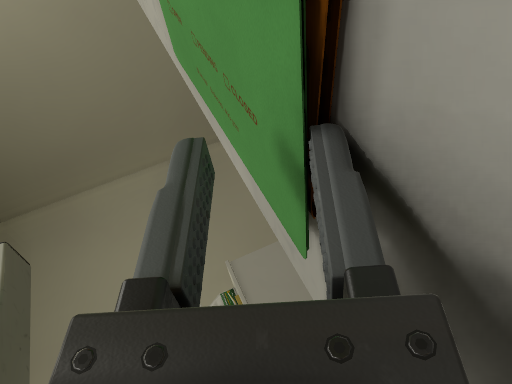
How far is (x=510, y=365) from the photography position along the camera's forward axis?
8.8 centimetres

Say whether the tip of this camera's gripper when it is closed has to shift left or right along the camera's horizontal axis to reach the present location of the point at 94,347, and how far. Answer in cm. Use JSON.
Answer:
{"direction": "left", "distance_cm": 3.0}

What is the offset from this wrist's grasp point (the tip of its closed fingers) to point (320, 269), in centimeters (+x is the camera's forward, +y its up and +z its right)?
(8.3, -5.7, 3.5)

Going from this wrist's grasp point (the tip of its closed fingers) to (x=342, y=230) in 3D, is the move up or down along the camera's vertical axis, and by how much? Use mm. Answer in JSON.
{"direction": "down", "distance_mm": 23}

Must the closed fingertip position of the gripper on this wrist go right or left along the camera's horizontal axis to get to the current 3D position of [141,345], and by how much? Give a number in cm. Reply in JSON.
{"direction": "left", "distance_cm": 2.2}

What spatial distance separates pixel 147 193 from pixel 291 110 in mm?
3511

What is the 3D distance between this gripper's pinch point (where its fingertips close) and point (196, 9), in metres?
0.099

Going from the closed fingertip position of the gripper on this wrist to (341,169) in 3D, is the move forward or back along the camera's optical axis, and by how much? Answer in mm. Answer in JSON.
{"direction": "back", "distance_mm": 24}

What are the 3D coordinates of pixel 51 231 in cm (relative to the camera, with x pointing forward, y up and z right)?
(332.8, -34.2, -177.3)

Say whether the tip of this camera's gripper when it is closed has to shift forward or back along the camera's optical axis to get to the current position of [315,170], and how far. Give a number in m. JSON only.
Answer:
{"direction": "back", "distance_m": 0.020}

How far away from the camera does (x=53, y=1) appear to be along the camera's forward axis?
8.452 feet

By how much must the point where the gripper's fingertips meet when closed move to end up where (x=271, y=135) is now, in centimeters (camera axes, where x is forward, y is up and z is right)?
(2.2, 0.8, 0.5)

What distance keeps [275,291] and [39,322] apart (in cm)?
179.1

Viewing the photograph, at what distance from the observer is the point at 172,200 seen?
106mm

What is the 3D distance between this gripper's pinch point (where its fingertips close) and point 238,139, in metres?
0.086

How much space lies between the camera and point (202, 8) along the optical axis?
176 millimetres

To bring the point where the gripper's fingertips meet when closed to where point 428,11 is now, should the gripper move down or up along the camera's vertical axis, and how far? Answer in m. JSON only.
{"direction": "up", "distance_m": 0.019}

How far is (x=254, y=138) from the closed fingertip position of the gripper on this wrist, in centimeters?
5.0

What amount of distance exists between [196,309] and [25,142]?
11.775ft

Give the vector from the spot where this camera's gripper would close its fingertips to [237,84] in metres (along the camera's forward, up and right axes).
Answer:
(0.040, 0.033, -0.009)
